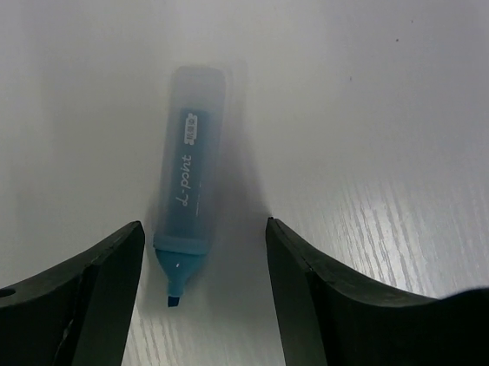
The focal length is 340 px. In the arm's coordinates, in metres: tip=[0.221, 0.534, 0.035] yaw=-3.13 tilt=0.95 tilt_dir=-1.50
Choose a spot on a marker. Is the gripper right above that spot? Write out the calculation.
Marker: pixel (184, 224)
Where the gripper would land: (204, 227)
Gap right in the picture ~ -0.008 m
Gap up in the picture ~ 0.001 m
Picture right, in the arm's axes = (cos(yaw), sin(yaw)) = (cos(-3.13), sin(-3.13)) = (-1.000, -0.012)
Picture up, in the arm's axes = (-sin(yaw), cos(yaw)) = (0.012, -1.000)
Move = gap right * picture right + gap up * picture up = -0.008 * (-1.000, -0.012) + 0.001 * (0.012, -1.000) = (0.008, -0.001) m
New position = tip + move = (0.221, 0.534) + (0.008, -0.001) = (0.229, 0.533) m
Length of the move = sqrt(0.008**2 + (-0.001)**2) = 0.008 m
Lined up (within 0.02 m)? 0.008 < 0.02, so yes
